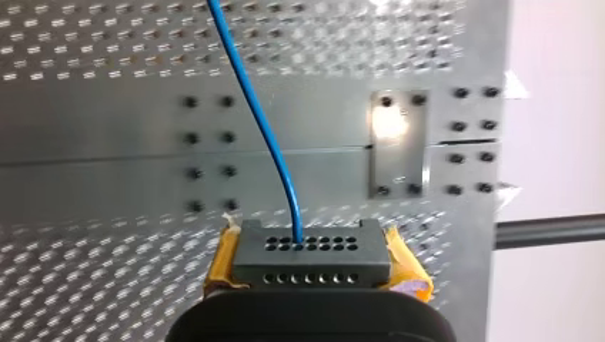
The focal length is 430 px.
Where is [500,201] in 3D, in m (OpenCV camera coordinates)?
(0.199, 0.019, 0.438)

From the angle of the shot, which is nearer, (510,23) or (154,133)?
(154,133)

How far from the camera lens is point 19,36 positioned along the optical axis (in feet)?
1.109

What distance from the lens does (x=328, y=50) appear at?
0.371 m

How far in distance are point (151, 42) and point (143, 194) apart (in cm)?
12.8

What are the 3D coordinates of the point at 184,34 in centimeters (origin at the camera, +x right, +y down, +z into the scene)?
(-9.8, -12.2, 35.3)

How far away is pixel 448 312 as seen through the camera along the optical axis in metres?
0.434

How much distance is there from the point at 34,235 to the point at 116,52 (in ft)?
0.559

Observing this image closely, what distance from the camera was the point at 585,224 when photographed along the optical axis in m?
0.474

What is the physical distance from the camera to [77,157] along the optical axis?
1.181 feet

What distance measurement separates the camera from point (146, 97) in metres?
0.358

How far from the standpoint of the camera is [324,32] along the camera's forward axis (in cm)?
36.7

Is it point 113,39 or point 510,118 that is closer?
point 113,39

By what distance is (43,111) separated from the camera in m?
0.350

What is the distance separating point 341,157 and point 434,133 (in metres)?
0.090

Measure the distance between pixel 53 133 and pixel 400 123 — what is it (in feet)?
0.966

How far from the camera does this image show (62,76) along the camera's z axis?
347 mm

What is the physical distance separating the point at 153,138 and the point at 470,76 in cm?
28.6

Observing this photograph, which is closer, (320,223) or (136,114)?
(136,114)

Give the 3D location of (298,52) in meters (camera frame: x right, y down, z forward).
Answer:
(-0.005, -0.112, 0.367)

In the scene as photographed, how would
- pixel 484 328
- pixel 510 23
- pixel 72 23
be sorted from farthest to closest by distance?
pixel 484 328
pixel 510 23
pixel 72 23

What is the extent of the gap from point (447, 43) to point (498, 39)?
0.160 feet

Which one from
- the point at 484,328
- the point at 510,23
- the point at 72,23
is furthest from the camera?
the point at 484,328
